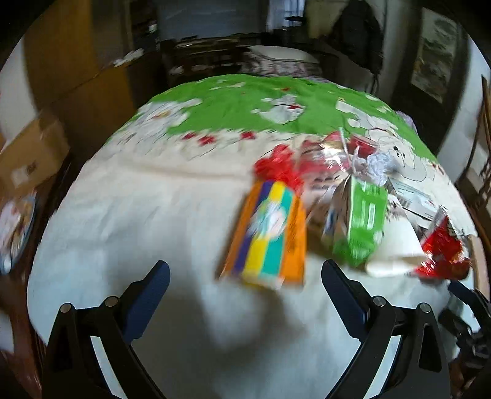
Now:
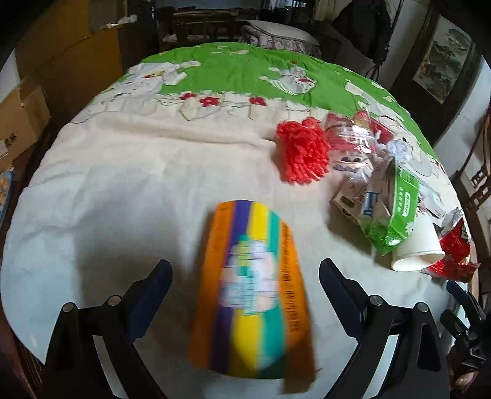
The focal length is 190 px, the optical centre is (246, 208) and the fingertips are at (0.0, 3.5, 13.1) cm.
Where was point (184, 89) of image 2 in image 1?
[186, 129]
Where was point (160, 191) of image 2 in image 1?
[165, 219]
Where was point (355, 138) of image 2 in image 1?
[325, 160]
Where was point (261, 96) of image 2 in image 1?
[251, 130]
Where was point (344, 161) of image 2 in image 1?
[321, 181]
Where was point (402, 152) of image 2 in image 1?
[384, 162]
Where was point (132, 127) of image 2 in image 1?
[144, 168]
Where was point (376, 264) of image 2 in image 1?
[357, 272]
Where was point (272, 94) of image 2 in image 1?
[261, 127]
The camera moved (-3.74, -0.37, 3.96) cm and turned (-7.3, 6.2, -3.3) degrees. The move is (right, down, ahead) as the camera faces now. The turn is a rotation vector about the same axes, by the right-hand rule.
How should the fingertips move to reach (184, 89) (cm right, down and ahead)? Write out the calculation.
In image 1: (186, 129)
Lens distortion: too large to triangulate
Depth by eye ~ 24.1 cm
Right of the camera ~ -9.7 cm
Down from the camera ~ -18.6 cm
From the fingertips = (right, down, depth) - fingertips = (-9.7, -18.6, 24.1) - (0.0, 3.5, 13.1) = (-9.7, -22.1, 11.0) cm
Would closing now pinch that exact spot? no
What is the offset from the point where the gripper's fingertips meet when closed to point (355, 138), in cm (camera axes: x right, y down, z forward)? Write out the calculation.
In image 1: (325, 160)
Lens distortion: too large to triangulate
Depth by eye ~ 15.7 cm
Right of the camera ~ 10.8 cm
Down from the camera ~ -7.0 cm
From the fingertips = (right, down, depth) - fingertips = (10.8, -7.0, 15.7) - (0.0, 3.5, 13.1) = (10.8, -10.5, 2.6) cm
Would closing now pinch that exact spot? no
